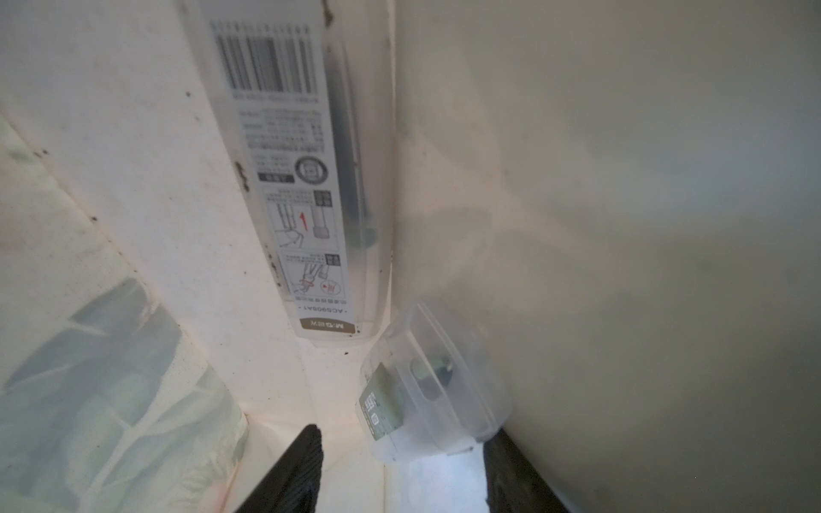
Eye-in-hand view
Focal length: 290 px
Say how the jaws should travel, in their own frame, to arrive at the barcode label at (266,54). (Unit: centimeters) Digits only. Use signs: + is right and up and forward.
-2.6, +9.8, +0.4
